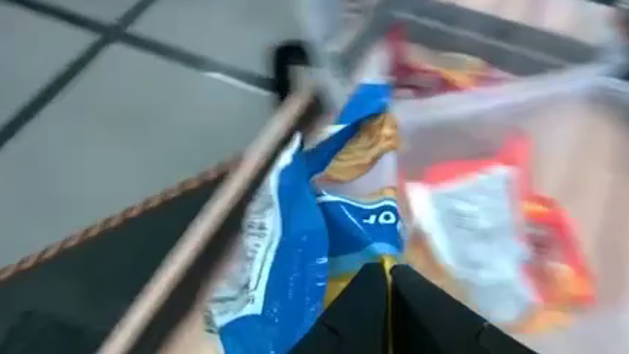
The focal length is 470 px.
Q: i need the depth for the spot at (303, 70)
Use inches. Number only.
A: 23.2
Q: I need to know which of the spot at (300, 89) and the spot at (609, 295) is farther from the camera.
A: spot at (300, 89)
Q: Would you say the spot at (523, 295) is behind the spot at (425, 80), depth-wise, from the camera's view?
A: nope
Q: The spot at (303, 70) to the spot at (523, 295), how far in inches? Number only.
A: 15.7
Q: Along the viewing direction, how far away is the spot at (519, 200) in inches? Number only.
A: 10.7
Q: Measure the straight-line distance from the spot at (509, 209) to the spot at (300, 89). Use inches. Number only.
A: 14.5
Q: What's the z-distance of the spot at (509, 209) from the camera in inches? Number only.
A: 10.5
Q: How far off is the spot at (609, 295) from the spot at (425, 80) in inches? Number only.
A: 10.5
